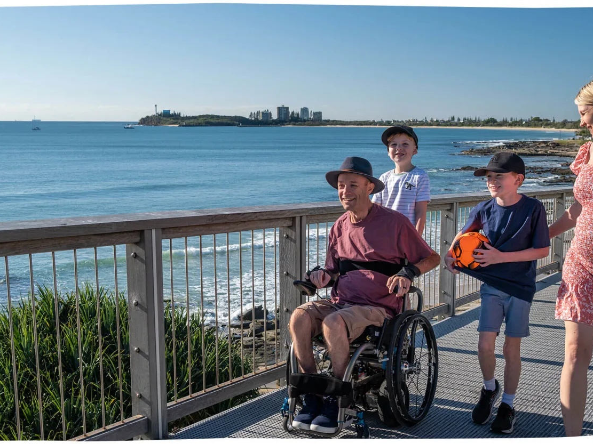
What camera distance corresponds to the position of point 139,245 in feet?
9.30

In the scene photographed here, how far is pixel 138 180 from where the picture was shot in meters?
49.4

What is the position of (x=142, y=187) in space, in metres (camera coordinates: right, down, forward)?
(-10.33, -2.29, 45.80)

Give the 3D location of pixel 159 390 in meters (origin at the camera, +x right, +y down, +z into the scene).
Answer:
(-0.59, 0.73, 2.95)

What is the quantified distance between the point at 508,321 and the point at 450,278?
84.4 inches

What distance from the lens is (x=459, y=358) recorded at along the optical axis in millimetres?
4176

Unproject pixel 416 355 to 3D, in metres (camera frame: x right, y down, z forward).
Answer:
(0.79, 0.88, 4.40)

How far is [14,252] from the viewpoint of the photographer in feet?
8.03

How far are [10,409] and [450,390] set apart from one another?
95.1 inches

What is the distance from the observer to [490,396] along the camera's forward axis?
3065 mm

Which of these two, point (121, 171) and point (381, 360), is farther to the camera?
point (121, 171)

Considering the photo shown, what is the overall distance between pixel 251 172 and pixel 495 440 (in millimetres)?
51104

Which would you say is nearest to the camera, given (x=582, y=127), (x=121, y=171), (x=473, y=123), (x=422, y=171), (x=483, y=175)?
(x=582, y=127)

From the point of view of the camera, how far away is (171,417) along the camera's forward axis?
3.06 meters

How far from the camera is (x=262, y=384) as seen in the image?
3584 millimetres

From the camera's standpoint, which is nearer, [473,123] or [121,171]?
[121,171]

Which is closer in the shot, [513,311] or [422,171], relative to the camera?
[513,311]

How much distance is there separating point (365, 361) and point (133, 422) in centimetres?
102

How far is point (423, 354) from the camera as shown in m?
4.31

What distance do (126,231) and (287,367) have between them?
88cm

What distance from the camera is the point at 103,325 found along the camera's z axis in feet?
15.6

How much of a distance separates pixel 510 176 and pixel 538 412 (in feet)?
3.96

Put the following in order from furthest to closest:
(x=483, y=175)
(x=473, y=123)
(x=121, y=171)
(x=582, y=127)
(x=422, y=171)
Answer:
(x=473, y=123) > (x=121, y=171) > (x=422, y=171) > (x=483, y=175) > (x=582, y=127)
